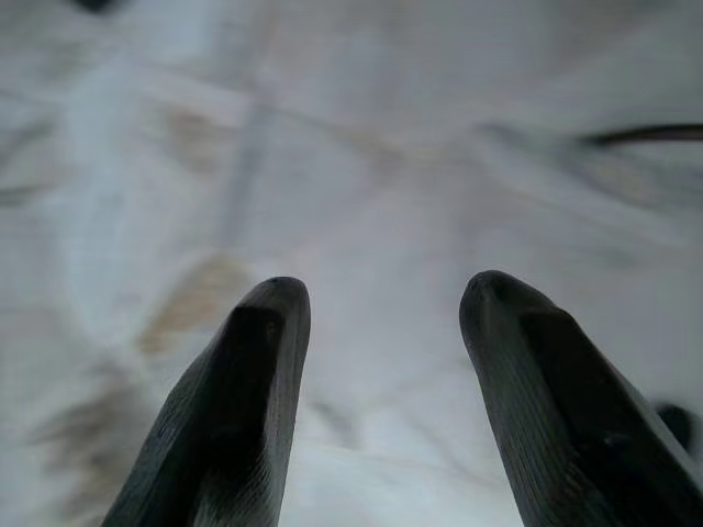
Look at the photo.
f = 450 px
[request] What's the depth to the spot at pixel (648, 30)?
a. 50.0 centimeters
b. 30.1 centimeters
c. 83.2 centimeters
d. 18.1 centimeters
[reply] c.
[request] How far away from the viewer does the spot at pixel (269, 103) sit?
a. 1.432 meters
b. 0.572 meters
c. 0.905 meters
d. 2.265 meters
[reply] c.
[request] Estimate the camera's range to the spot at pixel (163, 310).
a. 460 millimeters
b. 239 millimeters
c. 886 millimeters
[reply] c.
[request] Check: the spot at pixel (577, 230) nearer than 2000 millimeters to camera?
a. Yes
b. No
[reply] a.
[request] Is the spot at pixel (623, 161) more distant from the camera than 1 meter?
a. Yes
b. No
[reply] b.
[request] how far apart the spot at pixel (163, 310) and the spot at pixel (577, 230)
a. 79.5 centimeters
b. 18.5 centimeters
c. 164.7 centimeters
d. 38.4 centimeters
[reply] a.
